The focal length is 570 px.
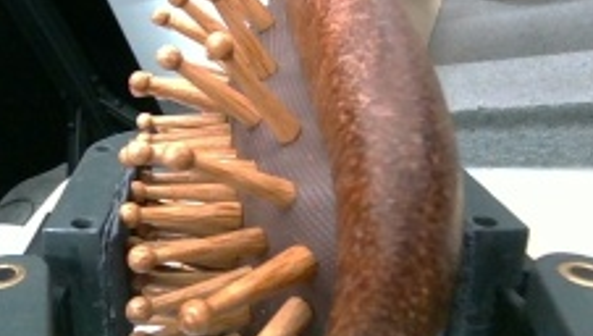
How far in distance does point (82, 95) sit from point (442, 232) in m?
1.43

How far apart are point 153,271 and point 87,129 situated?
1.46 m

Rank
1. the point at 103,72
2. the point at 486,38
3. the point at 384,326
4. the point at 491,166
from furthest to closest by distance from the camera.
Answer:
the point at 486,38 > the point at 103,72 > the point at 491,166 > the point at 384,326

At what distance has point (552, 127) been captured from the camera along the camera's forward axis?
1300 millimetres

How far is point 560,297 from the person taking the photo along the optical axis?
0.08 metres

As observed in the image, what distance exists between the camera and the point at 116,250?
8.2 centimetres

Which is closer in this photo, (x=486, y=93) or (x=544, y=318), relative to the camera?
(x=544, y=318)

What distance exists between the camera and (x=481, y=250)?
8.6 cm

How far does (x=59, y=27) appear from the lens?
1.30 m

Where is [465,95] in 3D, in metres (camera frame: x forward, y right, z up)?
(1.467, 0.406, 0.179)

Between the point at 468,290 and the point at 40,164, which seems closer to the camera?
the point at 468,290

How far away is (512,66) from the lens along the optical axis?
149.7 centimetres

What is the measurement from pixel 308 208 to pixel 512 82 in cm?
147.4

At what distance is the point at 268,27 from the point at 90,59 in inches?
55.74

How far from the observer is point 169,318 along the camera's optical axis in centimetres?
8.5

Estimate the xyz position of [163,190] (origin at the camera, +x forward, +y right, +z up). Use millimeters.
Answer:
(95, -23, -4)

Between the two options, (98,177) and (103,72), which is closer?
(98,177)

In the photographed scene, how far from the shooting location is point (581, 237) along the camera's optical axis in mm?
341

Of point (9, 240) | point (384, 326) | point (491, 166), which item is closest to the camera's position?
point (384, 326)

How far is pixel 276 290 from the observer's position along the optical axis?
0.267ft

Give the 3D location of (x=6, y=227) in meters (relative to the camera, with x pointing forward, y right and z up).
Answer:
(0.495, -0.268, -0.055)

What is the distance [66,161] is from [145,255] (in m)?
1.59
